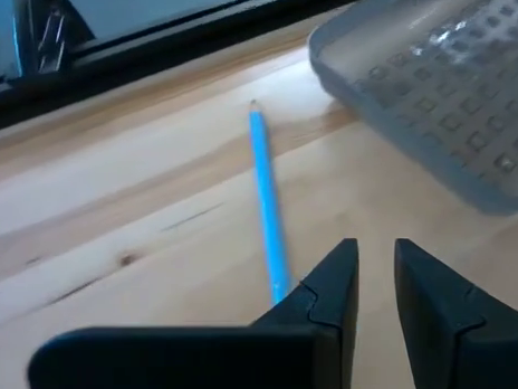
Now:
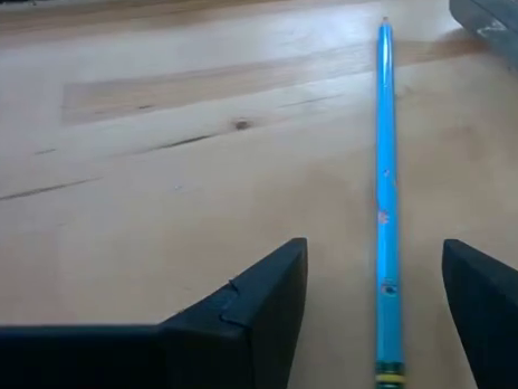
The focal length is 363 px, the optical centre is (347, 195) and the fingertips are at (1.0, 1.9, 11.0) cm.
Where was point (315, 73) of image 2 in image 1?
[196, 183]
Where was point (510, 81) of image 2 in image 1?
[388, 148]
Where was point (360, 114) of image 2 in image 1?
[240, 222]
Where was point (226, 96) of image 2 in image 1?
[110, 230]
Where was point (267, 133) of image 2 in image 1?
[151, 264]
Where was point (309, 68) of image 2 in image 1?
[191, 179]
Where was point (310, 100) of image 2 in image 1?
[194, 215]
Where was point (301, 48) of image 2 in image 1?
[183, 156]
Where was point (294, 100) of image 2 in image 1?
[177, 219]
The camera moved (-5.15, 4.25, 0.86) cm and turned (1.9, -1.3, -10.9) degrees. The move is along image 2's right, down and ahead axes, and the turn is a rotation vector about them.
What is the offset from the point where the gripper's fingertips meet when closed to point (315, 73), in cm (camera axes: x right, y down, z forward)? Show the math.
Same point in image 1: (196, 183)
Lens distortion: small
Without the rotation = (196, 183) rotated by (-1.9, 1.3, 10.9) degrees = (210, 168)
Parallax in x = 210 − 315 = -105 px
Pixels from centre = 210 − 347 = -137 px
Depth = (focal length × move right − pixels from centre × move ahead) / parallax = (363 × (-5.15) − (-137) × 0.86) / (-105) = (-1869.45 − (-117.82)) / (-105) = -1751.63 / (-105) = 16.7 cm
Right of the camera = (x − centre x) × depth / focal length = (315 − 347) × 16.7 / 363 = -1.5 cm
Down from the camera = (y − centre y) × depth / focal length = (73 − 195) × 16.7 / 363 = -5.6 cm
Offset = (right, down, depth) − fingertips = (-1.5, -5.6, 16.7) − (1.0, 1.9, 11.0) = (-2.5, -7.5, 5.7) cm
Would closing now pinch that exact spot? no
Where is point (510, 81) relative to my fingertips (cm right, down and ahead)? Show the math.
Same point in image 1: (388, 148)
Lens distortion: small
Without the rotation = (388, 148) rotated by (-1.9, 1.3, 10.9) degrees = (403, 169)
Parallax in x = 403 − 510 = -107 px
Pixels from centre = 403 − 347 = 56 px
Depth = (focal length × move right − pixels from centre × move ahead) / parallax = (363 × (-5.15) − 56 × 0.86) / (-107) = (-1869.45 − 48.16) / (-107) = -1917.61 / (-107) = 17.9 cm
Right of the camera = (x − centre x) × depth / focal length = (510 − 347) × 17.9 / 363 = 8.0 cm
Down from the camera = (y − centre y) × depth / focal length = (81 − 195) × 17.9 / 363 = -5.6 cm
Offset = (right, down, depth) − fingertips = (8.0, -5.6, 17.9) − (1.0, 1.9, 11.0) = (7.0, -7.5, 6.9) cm
Would closing now pinch that exact spot? no
